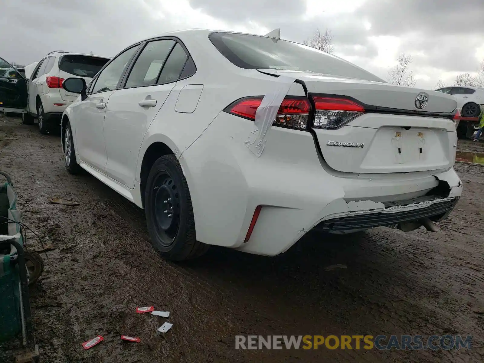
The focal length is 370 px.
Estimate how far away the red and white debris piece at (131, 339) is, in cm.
192.6
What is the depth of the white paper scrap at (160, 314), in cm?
214.5
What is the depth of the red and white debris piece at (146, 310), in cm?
217.6
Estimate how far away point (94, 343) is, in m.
1.881
